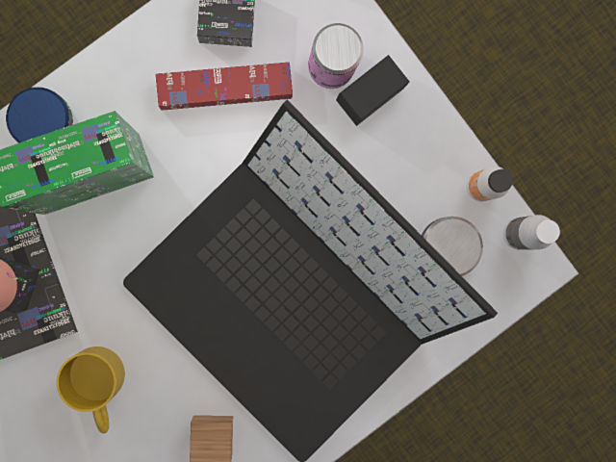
Need depth of the box located at (72, 165) from the camera.
(a) 9.82 m (b) 1.11 m (c) 4.75 m (d) 2.30 m
-> (b)
I need to know: is the cube located at (211, 439) over 2 m from the camera?
(a) No (b) Yes
-> (a)
How far away does the surface at (28, 134) sit from the point where this was shot?
(a) 0.54 m (b) 1.30 m (c) 0.84 m (d) 2.02 m
-> (b)
Which object, the mug located at (91, 382) or the surface at (602, 373), has more distance to the camera?
(a) the mug located at (91, 382) (b) the surface at (602, 373)
-> (b)
Depth of the block located at (372, 89) from the viewer?
(a) 1.30 m (b) 2.14 m (c) 0.79 m (d) 3.54 m
-> (a)
